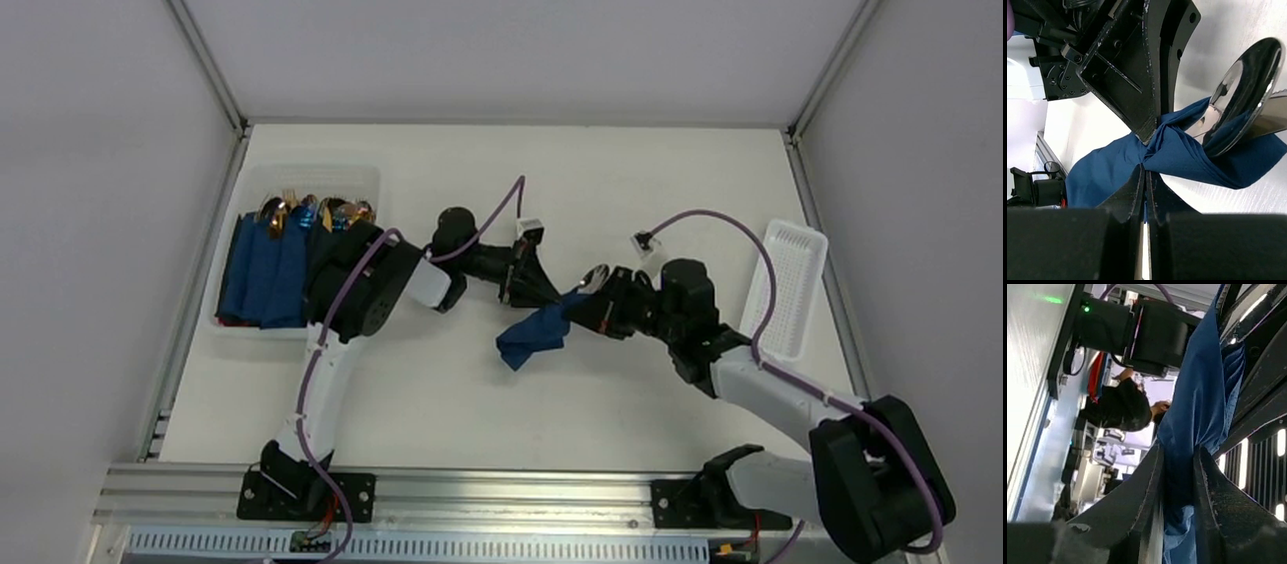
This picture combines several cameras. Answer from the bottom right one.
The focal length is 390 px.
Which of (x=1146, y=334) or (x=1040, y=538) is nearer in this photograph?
(x=1040, y=538)

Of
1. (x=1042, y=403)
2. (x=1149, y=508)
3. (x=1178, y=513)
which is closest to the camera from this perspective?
(x=1149, y=508)

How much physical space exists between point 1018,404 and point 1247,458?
401.8cm

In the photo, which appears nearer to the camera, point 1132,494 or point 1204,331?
point 1132,494

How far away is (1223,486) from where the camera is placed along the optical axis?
0.325 feet

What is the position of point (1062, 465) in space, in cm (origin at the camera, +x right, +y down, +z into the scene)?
(-18.5, 9.2, 88.3)

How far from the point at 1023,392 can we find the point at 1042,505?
13.84 inches

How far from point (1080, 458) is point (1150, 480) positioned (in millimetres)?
988

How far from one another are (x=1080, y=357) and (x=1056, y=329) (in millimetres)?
146

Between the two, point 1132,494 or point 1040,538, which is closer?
point 1040,538

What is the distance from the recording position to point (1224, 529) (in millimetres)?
72

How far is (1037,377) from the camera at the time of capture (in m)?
0.373

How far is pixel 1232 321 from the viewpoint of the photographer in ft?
0.519

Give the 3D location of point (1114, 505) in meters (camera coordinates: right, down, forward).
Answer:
(-0.007, 0.018, 0.090)

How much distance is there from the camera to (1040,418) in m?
0.443

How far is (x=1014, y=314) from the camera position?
25.1cm

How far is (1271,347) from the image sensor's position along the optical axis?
18.5cm

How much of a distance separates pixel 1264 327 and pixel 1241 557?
6.94 inches

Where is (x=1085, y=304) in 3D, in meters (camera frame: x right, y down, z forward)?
(-0.073, -0.143, 0.463)

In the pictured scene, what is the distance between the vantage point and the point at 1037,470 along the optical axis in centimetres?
47.4

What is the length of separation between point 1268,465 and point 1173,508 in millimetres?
3939

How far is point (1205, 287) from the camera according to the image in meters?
0.833

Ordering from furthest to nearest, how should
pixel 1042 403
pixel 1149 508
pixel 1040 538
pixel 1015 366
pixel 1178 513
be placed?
pixel 1042 403 > pixel 1015 366 > pixel 1178 513 > pixel 1149 508 > pixel 1040 538
